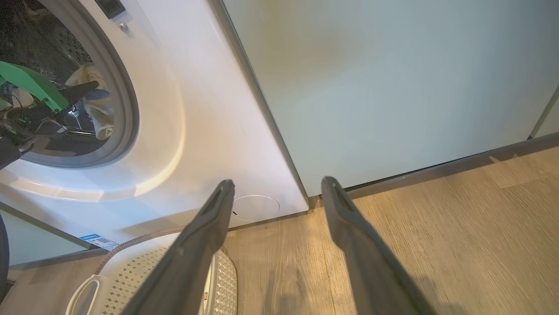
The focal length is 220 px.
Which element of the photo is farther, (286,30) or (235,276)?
(235,276)

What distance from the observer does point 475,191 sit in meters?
0.409

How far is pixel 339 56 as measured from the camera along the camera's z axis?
238 millimetres

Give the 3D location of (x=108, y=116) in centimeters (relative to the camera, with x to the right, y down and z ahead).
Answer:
(-33.4, -8.1, 40.7)

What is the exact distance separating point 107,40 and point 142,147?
0.163m

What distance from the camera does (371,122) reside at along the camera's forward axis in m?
0.306

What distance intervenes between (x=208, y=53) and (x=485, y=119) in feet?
1.324

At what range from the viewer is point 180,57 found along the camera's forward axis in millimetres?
230

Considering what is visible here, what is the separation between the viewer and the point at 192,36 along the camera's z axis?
215mm

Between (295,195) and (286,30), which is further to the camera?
(295,195)

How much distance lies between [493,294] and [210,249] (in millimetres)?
453

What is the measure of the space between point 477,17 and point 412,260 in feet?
1.209

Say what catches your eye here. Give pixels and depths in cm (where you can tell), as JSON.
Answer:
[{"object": "dark plinth strip", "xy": [436, 168]}, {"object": "pale teal cabinet", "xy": [392, 87], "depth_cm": 26.8}, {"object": "wood-grain plank floor", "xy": [436, 244], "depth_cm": 37.6}]

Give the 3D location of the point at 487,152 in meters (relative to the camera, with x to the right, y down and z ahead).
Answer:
(0.380, -0.009, 0.376)

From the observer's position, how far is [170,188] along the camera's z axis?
38.8 centimetres

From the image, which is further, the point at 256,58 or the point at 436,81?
the point at 436,81

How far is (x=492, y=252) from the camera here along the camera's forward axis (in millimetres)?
338

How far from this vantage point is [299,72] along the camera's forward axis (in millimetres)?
248
